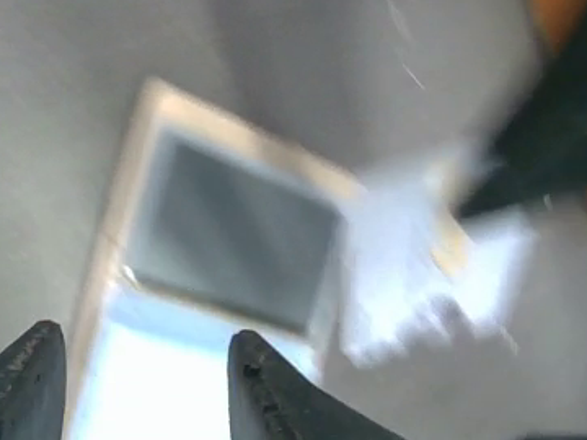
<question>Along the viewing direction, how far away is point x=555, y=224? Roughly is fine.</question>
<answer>about 41 centimetres</answer>
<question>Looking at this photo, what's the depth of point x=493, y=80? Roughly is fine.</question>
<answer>about 38 centimetres</answer>
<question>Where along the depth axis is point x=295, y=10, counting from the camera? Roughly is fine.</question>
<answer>about 29 centimetres</answer>
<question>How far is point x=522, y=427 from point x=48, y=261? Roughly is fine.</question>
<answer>about 27 centimetres</answer>
